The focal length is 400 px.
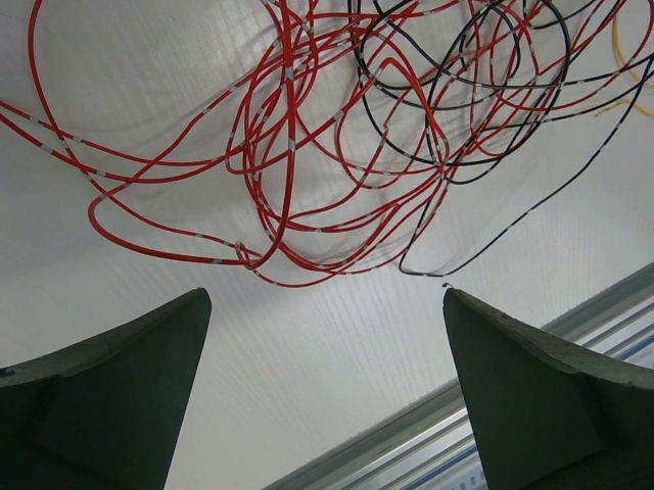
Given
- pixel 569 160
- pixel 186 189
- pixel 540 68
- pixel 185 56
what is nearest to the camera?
pixel 185 56

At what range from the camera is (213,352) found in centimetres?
22.1

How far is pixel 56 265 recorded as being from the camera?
175 mm

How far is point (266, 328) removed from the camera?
0.738 ft

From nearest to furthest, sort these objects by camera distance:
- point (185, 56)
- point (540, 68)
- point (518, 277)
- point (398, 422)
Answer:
point (185, 56) < point (540, 68) < point (518, 277) < point (398, 422)

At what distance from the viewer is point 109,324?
19.5 cm

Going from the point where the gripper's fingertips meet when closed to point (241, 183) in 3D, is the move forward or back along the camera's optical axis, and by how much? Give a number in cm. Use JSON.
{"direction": "forward", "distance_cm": 3.4}

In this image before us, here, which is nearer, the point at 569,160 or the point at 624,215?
the point at 569,160

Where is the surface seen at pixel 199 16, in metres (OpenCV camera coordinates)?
(-0.043, -0.090, 0.150)

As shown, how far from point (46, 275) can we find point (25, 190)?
0.038 m

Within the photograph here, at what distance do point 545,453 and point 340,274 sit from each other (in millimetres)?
147

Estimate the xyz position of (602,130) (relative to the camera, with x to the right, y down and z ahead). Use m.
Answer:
(0.175, -0.076, 0.233)

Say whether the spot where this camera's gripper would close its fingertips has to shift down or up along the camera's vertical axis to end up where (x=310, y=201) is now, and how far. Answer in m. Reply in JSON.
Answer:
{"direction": "up", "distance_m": 0.044}

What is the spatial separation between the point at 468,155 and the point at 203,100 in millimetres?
138

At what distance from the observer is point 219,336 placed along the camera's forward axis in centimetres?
21.8

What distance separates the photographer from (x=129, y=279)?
0.188 metres

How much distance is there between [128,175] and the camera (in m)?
0.167

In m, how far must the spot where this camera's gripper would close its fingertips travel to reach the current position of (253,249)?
0.062

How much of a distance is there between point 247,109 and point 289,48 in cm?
3.0

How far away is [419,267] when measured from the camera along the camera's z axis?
240mm

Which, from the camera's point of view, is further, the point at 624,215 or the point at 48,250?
the point at 624,215

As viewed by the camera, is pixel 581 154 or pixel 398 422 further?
pixel 398 422

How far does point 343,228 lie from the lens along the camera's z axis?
0.691ft

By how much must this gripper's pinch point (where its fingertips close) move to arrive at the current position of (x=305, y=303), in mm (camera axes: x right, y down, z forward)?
(-4, 10, 76)

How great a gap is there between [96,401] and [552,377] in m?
0.089

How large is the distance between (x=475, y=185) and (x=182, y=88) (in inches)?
6.31

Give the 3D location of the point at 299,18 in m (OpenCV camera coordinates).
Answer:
(-0.006, -0.096, 0.159)
